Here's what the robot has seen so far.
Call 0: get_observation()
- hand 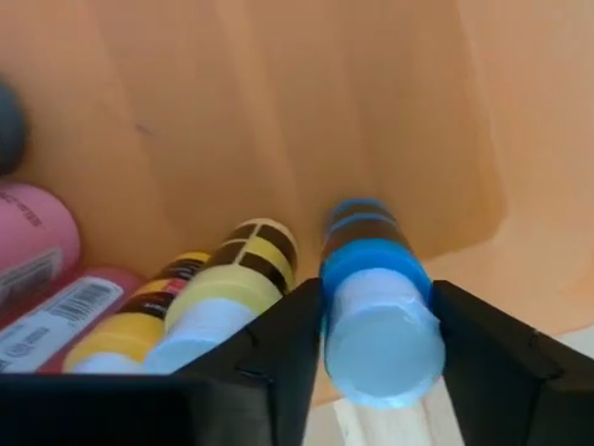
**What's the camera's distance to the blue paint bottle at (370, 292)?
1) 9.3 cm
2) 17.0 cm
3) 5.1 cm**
1

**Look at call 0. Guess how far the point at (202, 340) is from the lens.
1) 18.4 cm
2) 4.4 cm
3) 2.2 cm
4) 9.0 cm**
4

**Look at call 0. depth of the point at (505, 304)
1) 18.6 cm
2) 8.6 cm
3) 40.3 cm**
1

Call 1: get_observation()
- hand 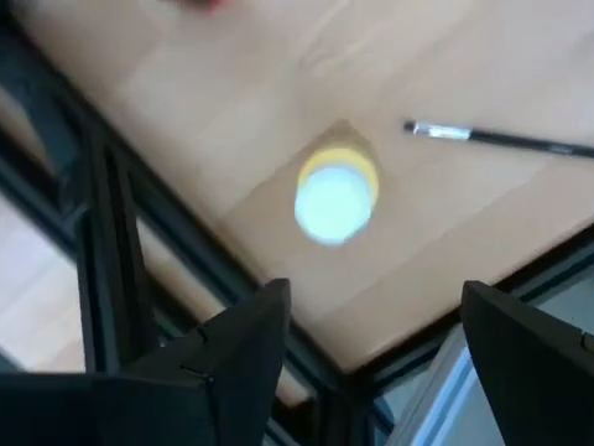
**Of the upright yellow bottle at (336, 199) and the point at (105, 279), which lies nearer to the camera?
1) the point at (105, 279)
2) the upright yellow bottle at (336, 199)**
2

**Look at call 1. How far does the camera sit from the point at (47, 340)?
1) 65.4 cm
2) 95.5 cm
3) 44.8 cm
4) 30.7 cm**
4

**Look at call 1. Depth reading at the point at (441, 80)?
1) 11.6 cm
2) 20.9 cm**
2

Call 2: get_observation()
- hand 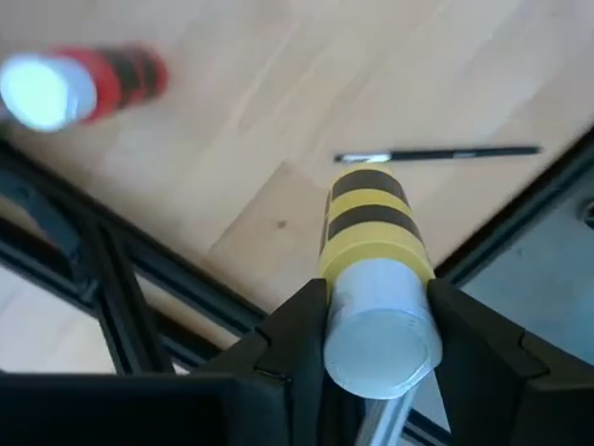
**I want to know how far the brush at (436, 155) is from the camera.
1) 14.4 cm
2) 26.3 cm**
2

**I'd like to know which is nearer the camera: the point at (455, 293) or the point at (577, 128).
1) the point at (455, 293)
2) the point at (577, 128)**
1

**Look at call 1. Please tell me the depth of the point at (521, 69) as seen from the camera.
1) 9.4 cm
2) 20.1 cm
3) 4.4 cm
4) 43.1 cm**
2

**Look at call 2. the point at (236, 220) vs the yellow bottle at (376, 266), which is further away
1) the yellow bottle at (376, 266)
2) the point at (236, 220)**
2

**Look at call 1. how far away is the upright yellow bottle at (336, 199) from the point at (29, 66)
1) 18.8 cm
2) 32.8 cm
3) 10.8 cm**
1

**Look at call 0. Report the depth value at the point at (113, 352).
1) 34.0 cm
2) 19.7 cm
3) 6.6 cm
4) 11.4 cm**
4

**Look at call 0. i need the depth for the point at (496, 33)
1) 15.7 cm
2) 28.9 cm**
1

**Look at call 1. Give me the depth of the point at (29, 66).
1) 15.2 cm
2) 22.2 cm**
2

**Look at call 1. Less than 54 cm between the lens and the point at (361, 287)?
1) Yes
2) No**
1

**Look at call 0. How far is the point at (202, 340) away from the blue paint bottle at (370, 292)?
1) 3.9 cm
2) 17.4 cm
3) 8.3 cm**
1

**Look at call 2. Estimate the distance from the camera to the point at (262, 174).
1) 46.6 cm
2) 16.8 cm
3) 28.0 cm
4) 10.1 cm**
3

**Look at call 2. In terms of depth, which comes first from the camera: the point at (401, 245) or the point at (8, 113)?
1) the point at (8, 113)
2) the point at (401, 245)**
2

